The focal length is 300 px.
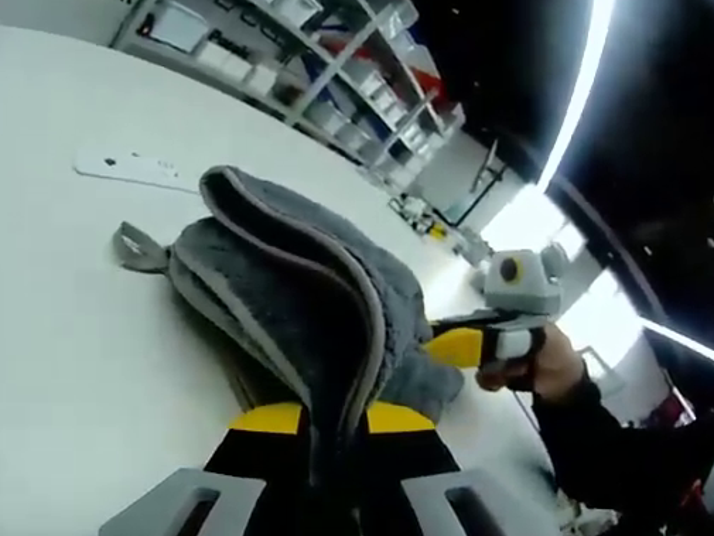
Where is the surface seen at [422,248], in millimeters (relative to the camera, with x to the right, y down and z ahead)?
(190, -57, 861)

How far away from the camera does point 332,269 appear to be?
11.3 cm

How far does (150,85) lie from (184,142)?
0.242 metres

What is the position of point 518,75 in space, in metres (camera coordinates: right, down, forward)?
(2.002, -2.274, 2.662)

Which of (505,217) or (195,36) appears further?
(505,217)

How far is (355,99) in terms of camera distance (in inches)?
133.66

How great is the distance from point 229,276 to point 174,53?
6.723 ft

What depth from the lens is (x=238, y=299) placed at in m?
0.112

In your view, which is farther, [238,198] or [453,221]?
[453,221]

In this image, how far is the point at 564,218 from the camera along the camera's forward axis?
5030mm

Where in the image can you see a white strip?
(139, 167)

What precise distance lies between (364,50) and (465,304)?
3339mm

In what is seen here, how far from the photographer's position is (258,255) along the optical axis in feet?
0.406

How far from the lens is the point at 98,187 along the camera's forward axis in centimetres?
14.4

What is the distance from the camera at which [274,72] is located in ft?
6.688

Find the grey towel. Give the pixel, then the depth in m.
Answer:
(294,313), 0.114 m

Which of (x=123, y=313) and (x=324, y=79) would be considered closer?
(x=123, y=313)

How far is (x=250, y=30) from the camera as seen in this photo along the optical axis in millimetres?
1845

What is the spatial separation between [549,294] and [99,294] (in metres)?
0.341
